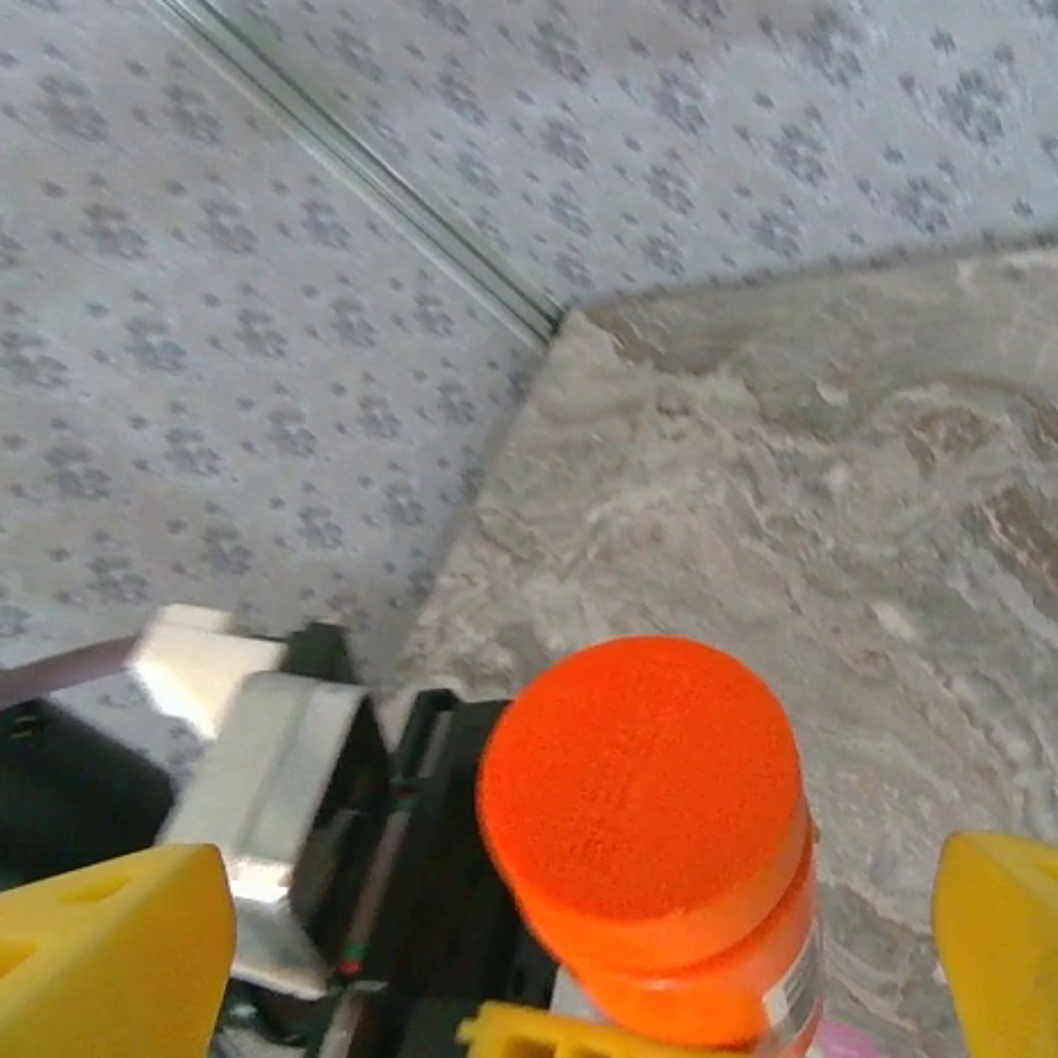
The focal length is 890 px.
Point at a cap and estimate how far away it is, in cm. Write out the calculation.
Position in the image: (639, 794)
Endpoints: (573, 655), (720, 949)
Apparent span = √((720 − 573)² + (949 − 655)²) = 329 px
Physical span ≈ 5.0 cm
Depth = focal length × physical span / apparent span = 890 × 5.0 / 329 = 13.5 cm
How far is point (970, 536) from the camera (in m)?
0.49
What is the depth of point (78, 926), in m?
0.07
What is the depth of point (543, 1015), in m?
0.17
